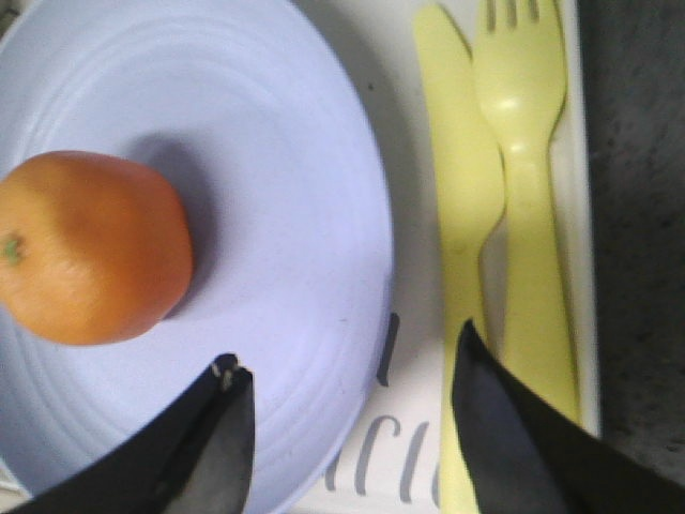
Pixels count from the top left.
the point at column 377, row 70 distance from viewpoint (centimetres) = 18.5
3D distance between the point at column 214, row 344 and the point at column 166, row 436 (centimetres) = 13.9
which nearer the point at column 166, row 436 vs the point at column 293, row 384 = point at column 166, row 436
